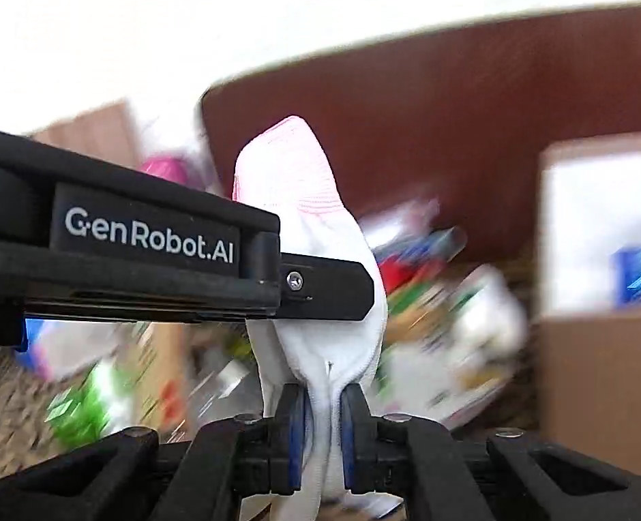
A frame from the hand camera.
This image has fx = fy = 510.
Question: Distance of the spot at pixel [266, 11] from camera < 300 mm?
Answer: No.

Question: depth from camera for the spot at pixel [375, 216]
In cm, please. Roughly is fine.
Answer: 49 cm.

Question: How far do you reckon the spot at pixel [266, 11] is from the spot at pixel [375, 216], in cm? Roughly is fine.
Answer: 24 cm.

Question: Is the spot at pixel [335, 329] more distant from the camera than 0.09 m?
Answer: Yes.

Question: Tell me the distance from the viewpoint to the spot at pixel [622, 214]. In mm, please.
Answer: 385 mm.

